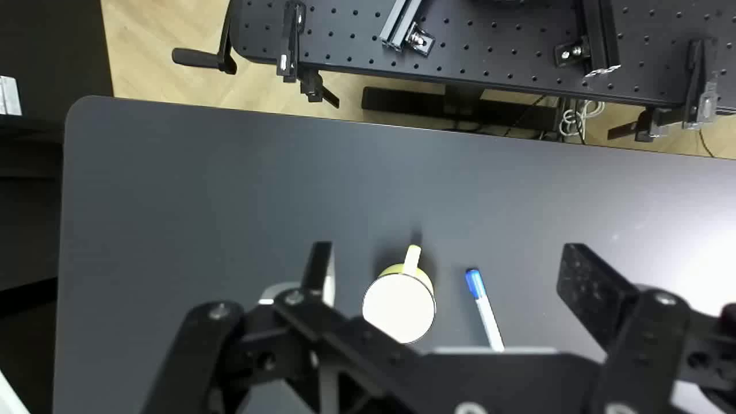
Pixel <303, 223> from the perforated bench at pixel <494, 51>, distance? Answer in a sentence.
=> It comes to 362 mm.
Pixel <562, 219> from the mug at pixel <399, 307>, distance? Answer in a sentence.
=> It comes to 259 mm.
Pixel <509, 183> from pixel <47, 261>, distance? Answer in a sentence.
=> It comes to 1311 mm.
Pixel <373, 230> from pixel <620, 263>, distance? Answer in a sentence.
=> It comes to 345 mm.
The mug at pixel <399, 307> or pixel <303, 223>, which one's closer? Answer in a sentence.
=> It looks like the mug at pixel <399, 307> is nearer.
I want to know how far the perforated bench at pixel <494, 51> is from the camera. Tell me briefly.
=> Somewhere near 540 mm.
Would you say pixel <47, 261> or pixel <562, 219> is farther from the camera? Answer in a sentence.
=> The farther one is pixel <47, 261>.
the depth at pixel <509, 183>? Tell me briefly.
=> Close to 595 mm.
